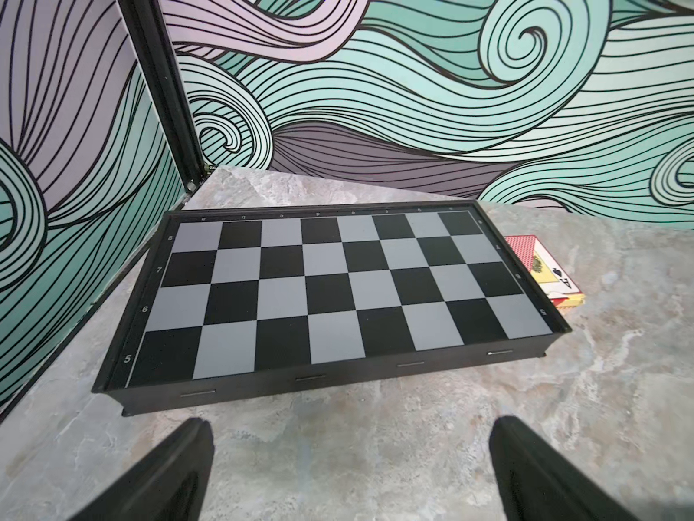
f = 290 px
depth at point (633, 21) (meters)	0.316
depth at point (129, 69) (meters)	0.354
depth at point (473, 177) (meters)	0.445
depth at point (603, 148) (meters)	0.397
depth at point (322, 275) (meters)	0.267
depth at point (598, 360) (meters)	0.270
